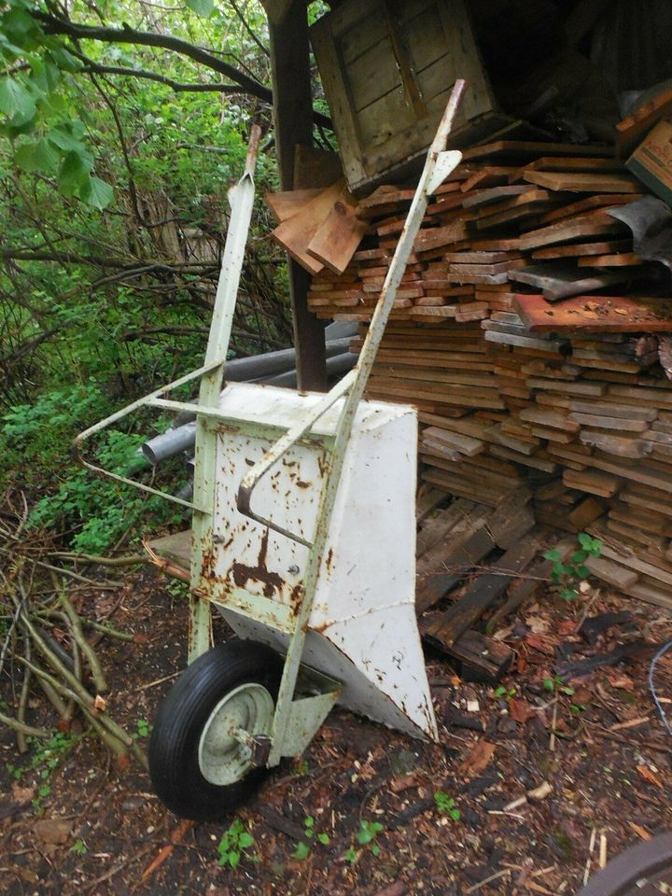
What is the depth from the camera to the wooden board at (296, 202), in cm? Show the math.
Edges: (272, 215), (323, 189)
True size across the view ≈ 34.3 cm
Apparent size = √((323 − 272)² + (215 − 189)²) = 57 px
Focal length ≈ 610 px
Distance from the camera = focal length × true size ÷ apparent size = 610 × 34.3 ÷ 57 = 367.1 cm
